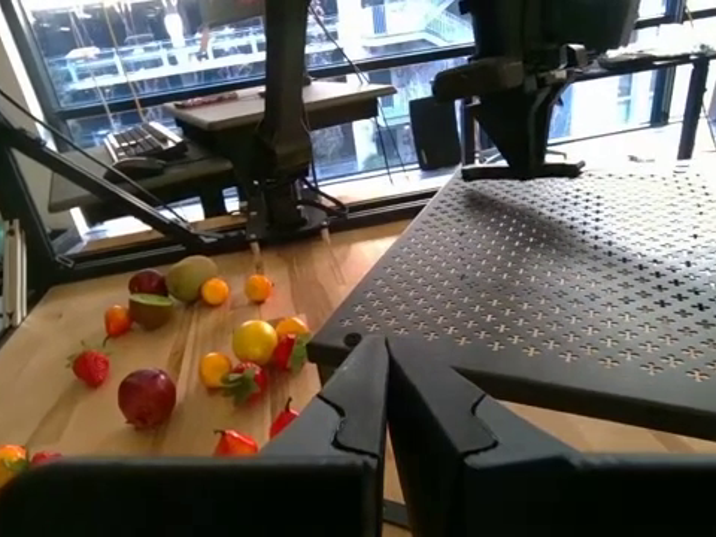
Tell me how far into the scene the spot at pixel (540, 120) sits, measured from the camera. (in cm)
about 38.7 centimetres

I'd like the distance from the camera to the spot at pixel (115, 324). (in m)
about 0.542 metres

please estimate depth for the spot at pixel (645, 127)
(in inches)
about 153.0 inches

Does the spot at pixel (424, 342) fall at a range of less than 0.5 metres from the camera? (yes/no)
yes

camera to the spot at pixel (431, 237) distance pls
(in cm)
about 34.9 centimetres

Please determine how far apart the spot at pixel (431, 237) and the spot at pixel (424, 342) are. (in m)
about 0.128 metres

